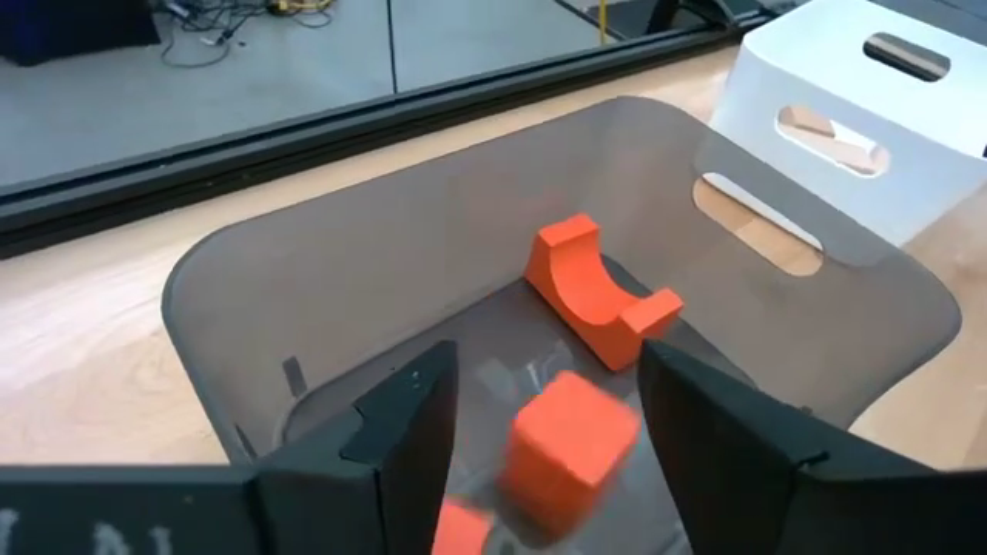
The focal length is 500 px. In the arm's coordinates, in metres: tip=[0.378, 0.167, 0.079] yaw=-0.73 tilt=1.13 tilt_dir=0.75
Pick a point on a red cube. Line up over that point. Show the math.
Red cube: at (569, 441)
Where the gripper would land: (480, 505)
Offset right in the image ≈ 0.019 m
Offset up in the image ≈ 0.007 m
Image right, in the arm's axes = (cos(yaw), sin(yaw)) = (cos(-0.73), sin(-0.73)) = (0.745, -0.667)
Image up, in the arm's axes = (-sin(yaw), cos(yaw)) = (0.667, 0.745)
Move = offset right * image right + offset up * image up = 0.019 * (0.745, -0.667) + 0.007 * (0.667, 0.745) = (0.019, -0.007) m
New position = tip + move = (0.378, 0.167) + (0.019, -0.007) = (0.397, 0.160) m
Length of the move = sqrt(0.019^2 + (-0.007)^2) = 0.02025 m
Lined up before moving (within 0.02 m)? 0.02025 >= 0.02, so no
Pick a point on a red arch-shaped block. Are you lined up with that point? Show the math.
Red arch-shaped block: at (594, 289)
Where the gripper would land: (480, 505)
Offset right in the image ≈ 0.043 m
Offset up in the image ≈ 0.085 m
Image right, in the arm's axes = (cos(yaw), sin(yaw)) = (cos(-0.73), sin(-0.73)) = (0.745, -0.667)
Image up, in the arm's axes = (-sin(yaw), cos(yaw)) = (0.667, 0.745)
Move = offset right * image right + offset up * image up = 0.043 * (0.745, -0.667) + 0.085 * (0.667, 0.745) = (0.089, 0.035) m
New position = tip + move = (0.378, 0.167) + (0.089, 0.035) = (0.467, 0.202) m
Length of the move = sqrt(0.089^2 + 0.035^2) = 0.096 m
Lined up (within 0.02 m)? 0.096 >= 0.02, so no
